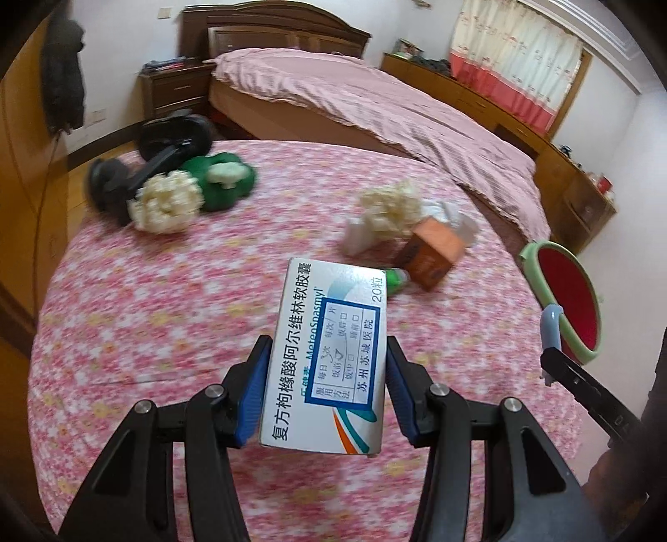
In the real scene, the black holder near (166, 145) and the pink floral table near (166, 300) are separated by 20 centimetres, point to point.
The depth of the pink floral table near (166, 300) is 16 centimetres.
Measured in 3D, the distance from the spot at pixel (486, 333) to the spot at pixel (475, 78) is 338 centimetres.
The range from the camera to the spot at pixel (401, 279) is 21 centimetres.
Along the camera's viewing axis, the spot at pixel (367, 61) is 233 centimetres out.
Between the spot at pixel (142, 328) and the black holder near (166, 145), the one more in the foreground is the spot at pixel (142, 328).
